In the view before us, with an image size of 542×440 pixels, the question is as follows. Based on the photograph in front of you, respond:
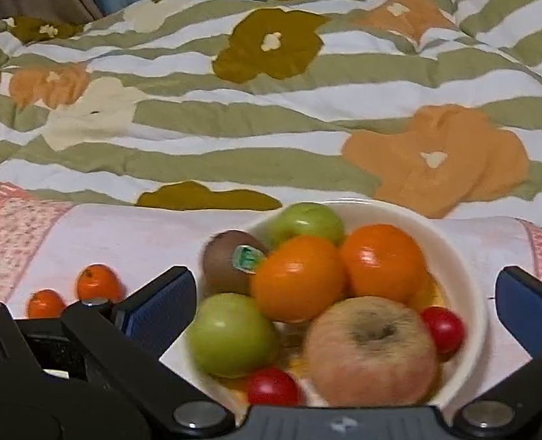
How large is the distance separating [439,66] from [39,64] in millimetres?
1024

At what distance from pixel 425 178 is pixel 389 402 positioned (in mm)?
489

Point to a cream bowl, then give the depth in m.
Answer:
(470, 278), 0.299 m

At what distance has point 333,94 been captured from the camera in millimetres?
839

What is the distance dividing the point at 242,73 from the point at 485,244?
28.62 inches

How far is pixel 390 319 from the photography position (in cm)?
25.9

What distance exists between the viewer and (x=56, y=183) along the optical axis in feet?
2.923

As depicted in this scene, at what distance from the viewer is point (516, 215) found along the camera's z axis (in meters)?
0.600

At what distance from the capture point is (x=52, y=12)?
151.5 centimetres

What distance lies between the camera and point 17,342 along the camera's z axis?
7.7 cm

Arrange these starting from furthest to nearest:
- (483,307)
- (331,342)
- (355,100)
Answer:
1. (355,100)
2. (483,307)
3. (331,342)

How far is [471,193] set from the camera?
0.640 m

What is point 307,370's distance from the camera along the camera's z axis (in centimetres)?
26.4

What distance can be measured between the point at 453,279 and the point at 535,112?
1.686ft

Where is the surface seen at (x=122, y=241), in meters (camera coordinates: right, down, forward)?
(-0.139, 0.022, 0.444)

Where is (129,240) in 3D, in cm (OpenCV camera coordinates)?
(-13.2, 2.1, 44.4)

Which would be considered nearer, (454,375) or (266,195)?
(454,375)

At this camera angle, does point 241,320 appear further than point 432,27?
No
